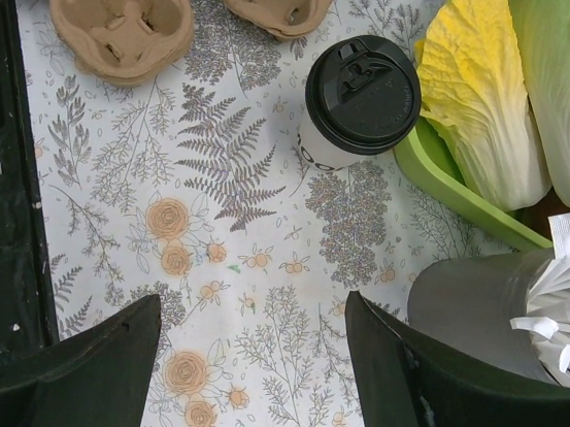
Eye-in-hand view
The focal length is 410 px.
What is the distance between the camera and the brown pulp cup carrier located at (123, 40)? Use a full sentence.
The brown pulp cup carrier located at (123, 40) sits 38 cm from the camera.
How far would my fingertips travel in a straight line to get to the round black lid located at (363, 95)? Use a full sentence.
The gap between the jaw tips and the round black lid located at (363, 95) is about 22 cm.
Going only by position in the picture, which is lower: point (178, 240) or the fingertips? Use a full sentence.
In the picture, the fingertips appear lower than point (178, 240).
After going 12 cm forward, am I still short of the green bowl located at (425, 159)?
Yes
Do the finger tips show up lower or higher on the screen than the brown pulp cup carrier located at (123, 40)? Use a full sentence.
The finger tips are lower in the photo.
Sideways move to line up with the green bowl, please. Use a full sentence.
The lateral move that lines the hand up with the green bowl is 14 cm to the right.
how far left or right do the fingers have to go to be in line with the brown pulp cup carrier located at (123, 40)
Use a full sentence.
Relative to the jaws, the side-to-side position of the brown pulp cup carrier located at (123, 40) is 13 cm to the left.
